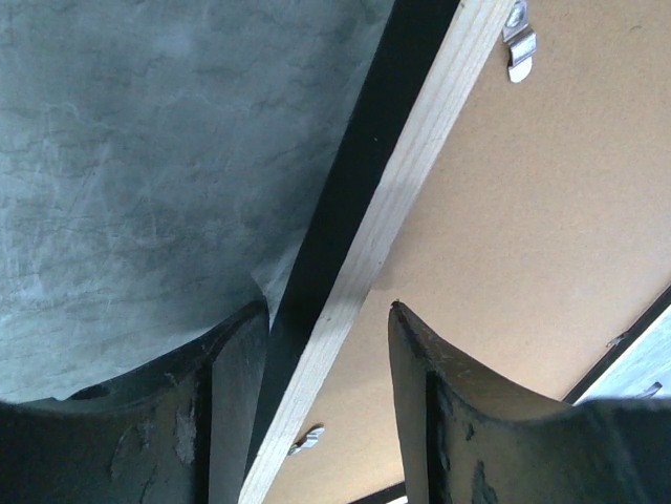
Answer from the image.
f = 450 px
Q1. How much more forward travel do the fingers need to be level with the metal clip at column 518, row 32?
A1. 4 cm

Q2. Which way is the metal clip at column 518, row 32 from the gripper, left or right?
A2. Right

